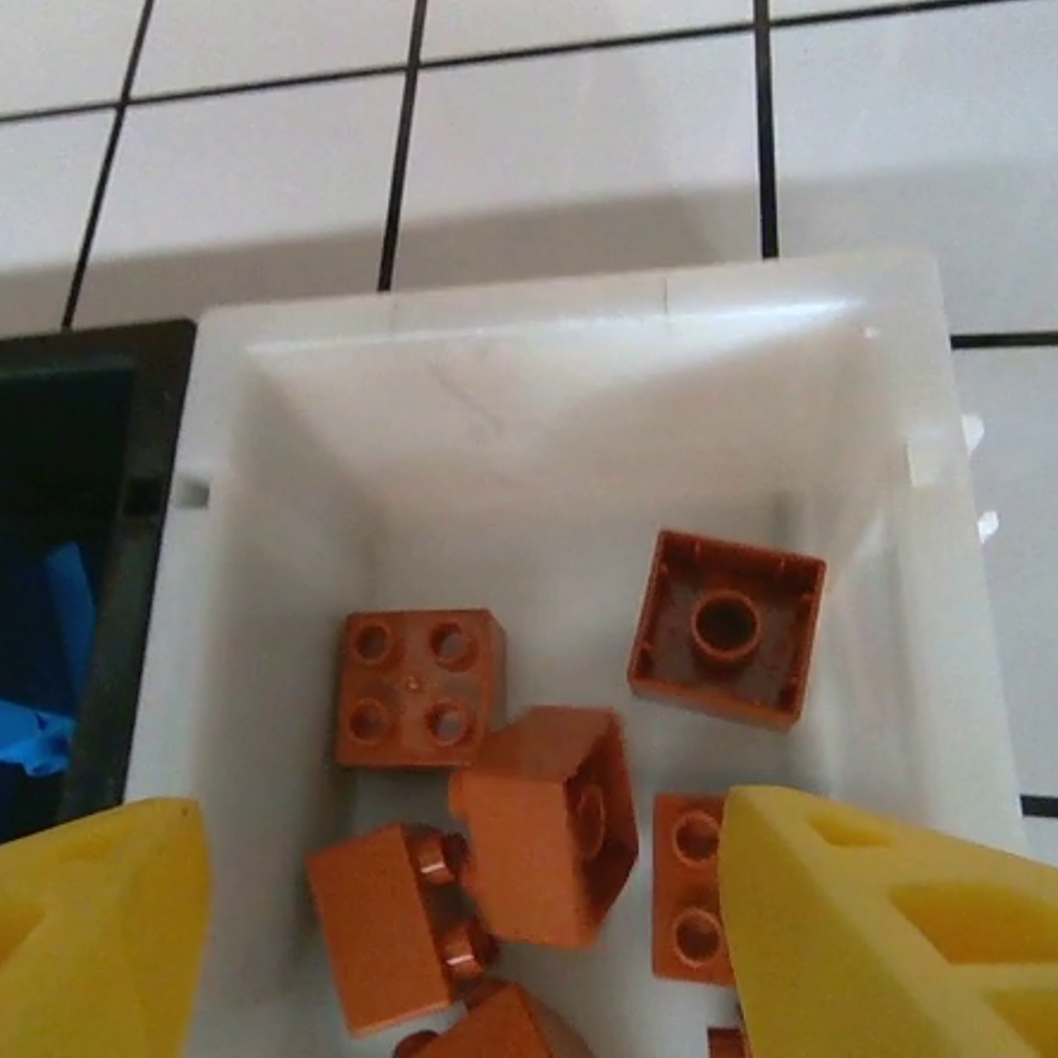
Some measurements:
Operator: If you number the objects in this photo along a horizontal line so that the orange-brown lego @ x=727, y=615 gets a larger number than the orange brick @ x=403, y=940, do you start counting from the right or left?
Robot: left
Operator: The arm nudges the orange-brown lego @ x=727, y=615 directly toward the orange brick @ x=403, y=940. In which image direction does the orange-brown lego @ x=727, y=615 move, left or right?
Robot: left
